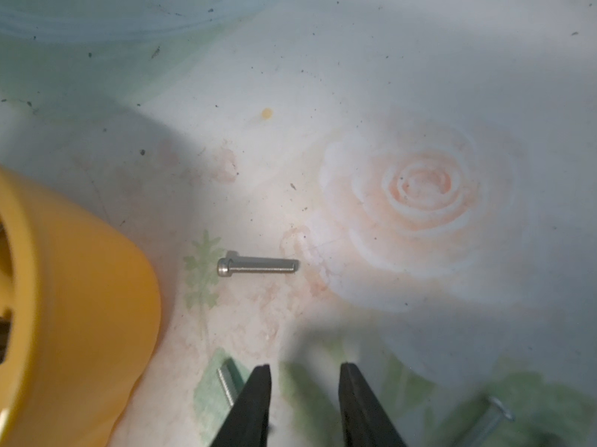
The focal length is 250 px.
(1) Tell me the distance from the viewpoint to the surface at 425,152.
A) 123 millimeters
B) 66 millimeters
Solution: A
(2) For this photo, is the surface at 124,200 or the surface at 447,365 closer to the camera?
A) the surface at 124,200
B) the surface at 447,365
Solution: B
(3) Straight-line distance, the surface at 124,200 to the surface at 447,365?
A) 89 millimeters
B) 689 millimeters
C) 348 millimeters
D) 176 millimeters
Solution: D
